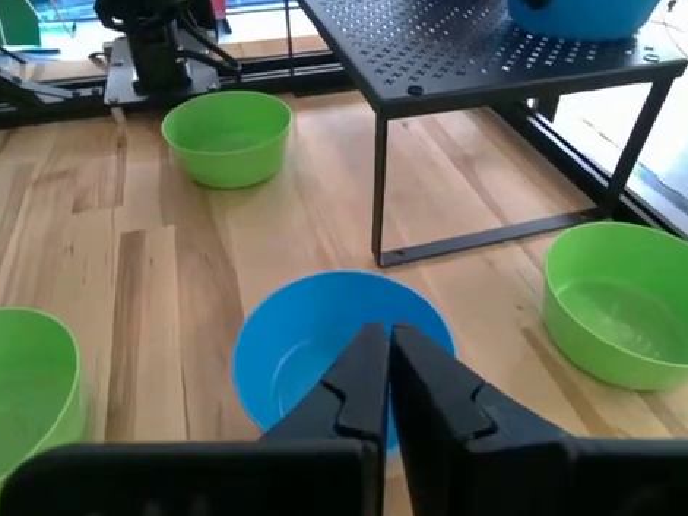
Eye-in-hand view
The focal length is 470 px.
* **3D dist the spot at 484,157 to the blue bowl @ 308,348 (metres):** 0.29
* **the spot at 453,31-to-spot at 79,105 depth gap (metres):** 0.18
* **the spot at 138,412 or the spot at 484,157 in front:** spot at 138,412
